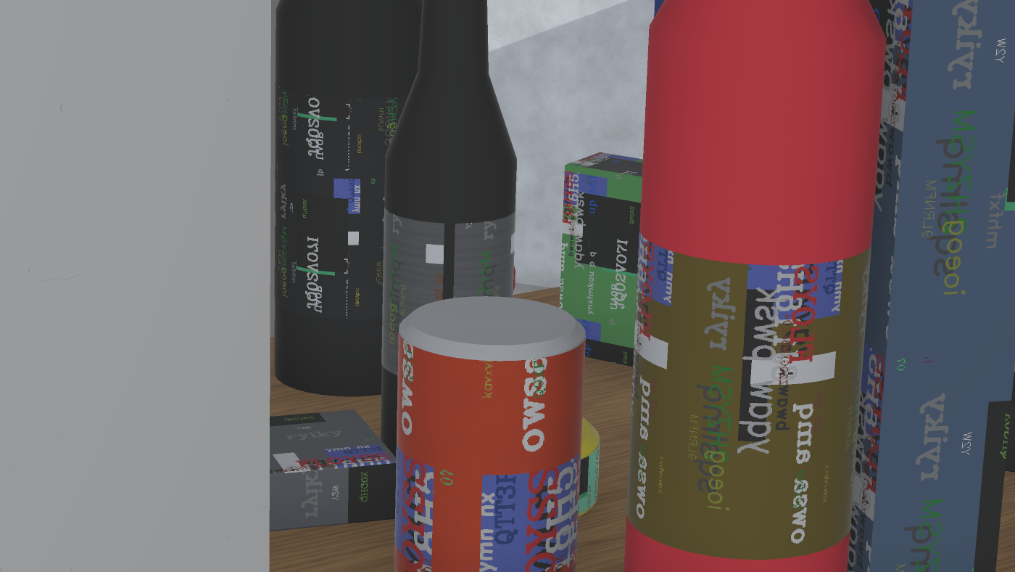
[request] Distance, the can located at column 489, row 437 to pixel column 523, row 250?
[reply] 283 cm.
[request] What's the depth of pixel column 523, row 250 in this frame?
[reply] 377 cm.
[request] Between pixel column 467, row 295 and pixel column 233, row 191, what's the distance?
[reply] 41 cm.
